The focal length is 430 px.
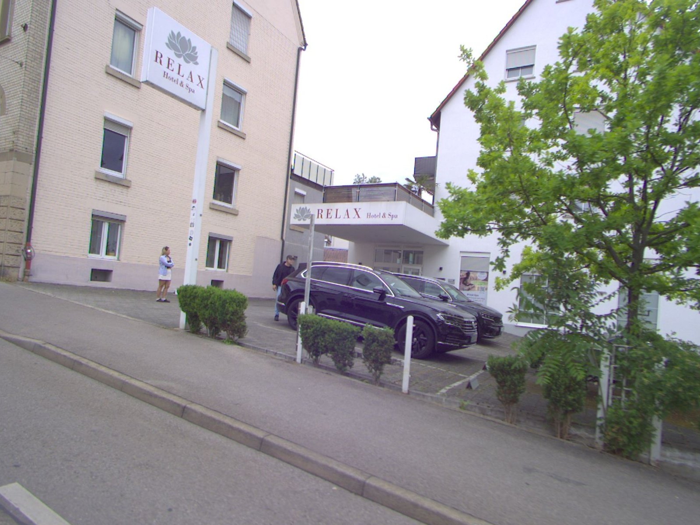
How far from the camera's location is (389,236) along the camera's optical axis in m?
17.5

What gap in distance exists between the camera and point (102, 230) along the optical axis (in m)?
14.0

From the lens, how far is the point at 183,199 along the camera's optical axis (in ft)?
53.7

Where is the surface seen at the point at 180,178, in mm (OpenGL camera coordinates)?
(-6323, 2997, -16166)

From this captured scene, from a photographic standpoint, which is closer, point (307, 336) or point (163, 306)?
point (307, 336)

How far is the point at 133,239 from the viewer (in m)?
14.7

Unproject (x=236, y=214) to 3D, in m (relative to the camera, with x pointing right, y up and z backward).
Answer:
(-4.88, 1.98, -18.61)

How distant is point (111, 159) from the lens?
18554 millimetres

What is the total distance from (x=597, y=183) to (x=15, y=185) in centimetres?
1372

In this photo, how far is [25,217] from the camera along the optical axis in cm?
1196

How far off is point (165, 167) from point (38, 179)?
13.5ft

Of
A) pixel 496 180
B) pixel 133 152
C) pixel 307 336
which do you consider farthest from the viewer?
pixel 133 152

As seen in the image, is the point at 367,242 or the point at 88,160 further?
the point at 367,242

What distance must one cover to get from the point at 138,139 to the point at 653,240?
14.8 metres

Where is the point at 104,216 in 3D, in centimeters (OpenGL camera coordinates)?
(-783, 142, -1384)

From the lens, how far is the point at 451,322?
28.2ft

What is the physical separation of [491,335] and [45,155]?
45.5 ft

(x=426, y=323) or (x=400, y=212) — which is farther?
(x=400, y=212)

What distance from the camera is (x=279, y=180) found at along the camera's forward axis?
21070 millimetres

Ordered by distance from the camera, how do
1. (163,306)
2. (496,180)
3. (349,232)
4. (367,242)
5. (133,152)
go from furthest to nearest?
(367,242) > (349,232) > (133,152) > (163,306) > (496,180)

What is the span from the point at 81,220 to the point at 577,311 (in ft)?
45.5

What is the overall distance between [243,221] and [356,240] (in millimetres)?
5180

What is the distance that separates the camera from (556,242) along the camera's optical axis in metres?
4.55
